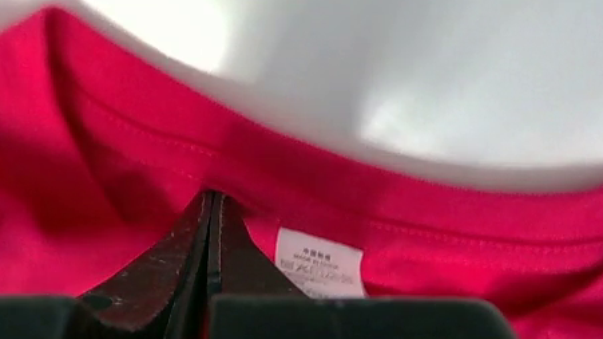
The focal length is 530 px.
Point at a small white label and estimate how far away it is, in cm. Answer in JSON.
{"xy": [321, 261], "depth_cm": 14.1}
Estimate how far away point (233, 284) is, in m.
0.084
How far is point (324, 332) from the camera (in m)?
0.033
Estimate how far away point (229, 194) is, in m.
0.141
